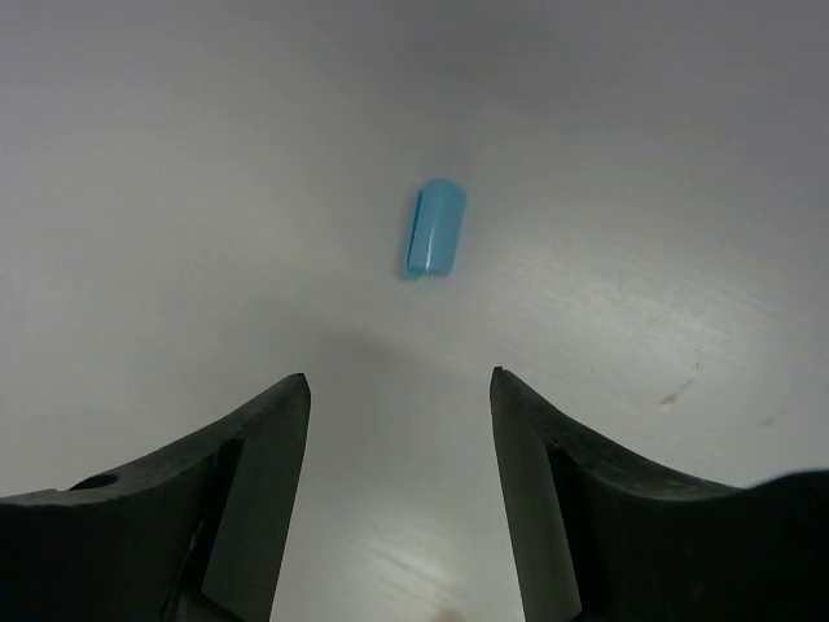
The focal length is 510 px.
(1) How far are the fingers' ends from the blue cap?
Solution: About 9.1 cm straight-line.
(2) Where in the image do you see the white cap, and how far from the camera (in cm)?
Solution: I can't spot any white cap.
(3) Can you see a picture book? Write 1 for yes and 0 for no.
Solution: 0
